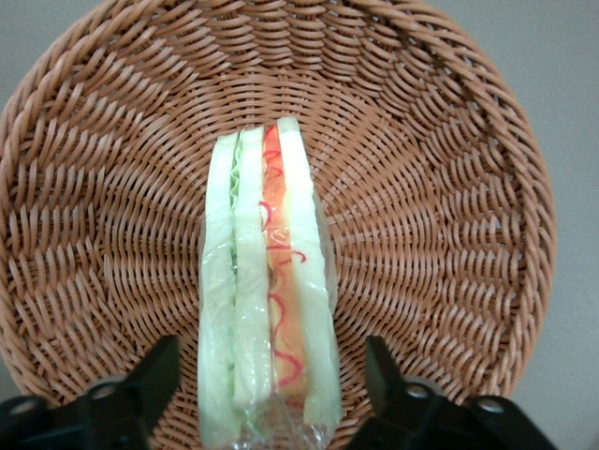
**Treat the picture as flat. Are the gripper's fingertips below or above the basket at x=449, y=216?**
Below

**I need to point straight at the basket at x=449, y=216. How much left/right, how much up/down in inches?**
4.0 inches right, 2.0 inches up

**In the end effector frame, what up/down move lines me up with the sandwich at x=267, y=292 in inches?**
1.4 inches up

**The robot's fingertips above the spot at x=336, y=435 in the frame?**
Yes

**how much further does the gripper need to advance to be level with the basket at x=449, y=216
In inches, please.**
Approx. 2.6 inches

